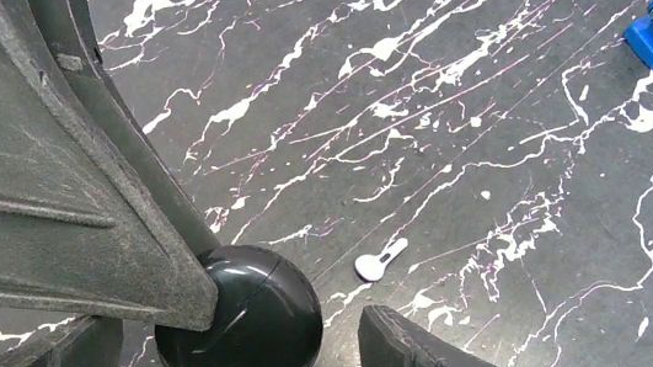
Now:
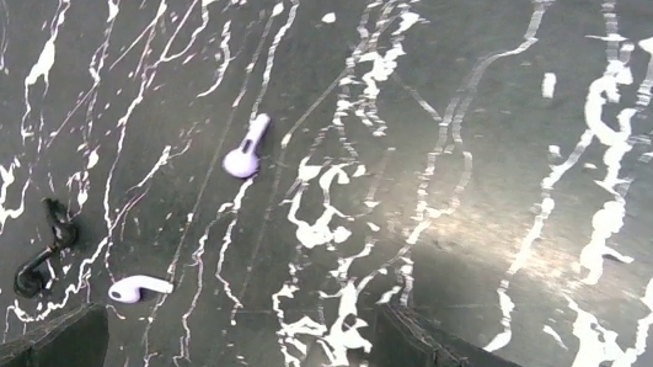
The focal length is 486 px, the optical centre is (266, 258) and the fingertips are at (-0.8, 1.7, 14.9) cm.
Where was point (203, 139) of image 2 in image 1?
[343, 233]
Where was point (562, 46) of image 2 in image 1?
out of view
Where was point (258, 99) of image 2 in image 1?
[403, 226]
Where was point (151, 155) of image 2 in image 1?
[292, 225]
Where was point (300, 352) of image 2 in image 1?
out of view
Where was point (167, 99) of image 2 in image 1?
[326, 189]
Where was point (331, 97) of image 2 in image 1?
[464, 253]
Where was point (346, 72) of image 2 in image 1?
[484, 240]
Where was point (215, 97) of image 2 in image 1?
[368, 207]
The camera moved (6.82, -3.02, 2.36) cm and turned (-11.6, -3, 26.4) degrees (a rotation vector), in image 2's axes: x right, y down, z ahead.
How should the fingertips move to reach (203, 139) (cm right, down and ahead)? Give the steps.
Same point in image 1: (343, 233)
Lens distortion: small
Corrected for the turn = (343, 233) rotated by (11.6, 3, -26.4) degrees = (329, 95)
Shift in x = 329 - 203 = 126 px
Pixels from centre = 329 - 266 = 63 px
Depth = (focal length · move right - pixels from centre · move ahead) / shift = (486 · 6.82 - 63 · 2.36) / 126 = (3314.52 - 148.68) / 126 = 3165.84 / 126 = 25.1 cm
Right of the camera = (x - centre x) · depth / focal length = (203 - 266) · 25.1 / 486 = -3.3 cm
Down from the camera = (y - centre y) · depth / focal length = (139 - 258) · 25.1 / 486 = -6.1 cm
Offset = (right, down, depth) - fingertips = (-3.3, -6.1, 25.1) - (-0.8, 1.7, 14.9) = (-2.5, -7.8, 10.2) cm
Is that point where the fingertips would close? no
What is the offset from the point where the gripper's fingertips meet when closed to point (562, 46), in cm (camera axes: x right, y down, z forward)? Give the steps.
Same point in image 1: out of view, so can't triangulate
Estimated depth ≈ 20.1 cm
Right of the camera ≈ 12.4 cm
Down from the camera ≈ -8.9 cm
Offset = (right, down, depth) - fingertips = (12.4, -8.9, 20.1) - (-0.8, 1.7, 14.9) = (13.2, -10.6, 5.2) cm
Is that point where the fingertips would close? no
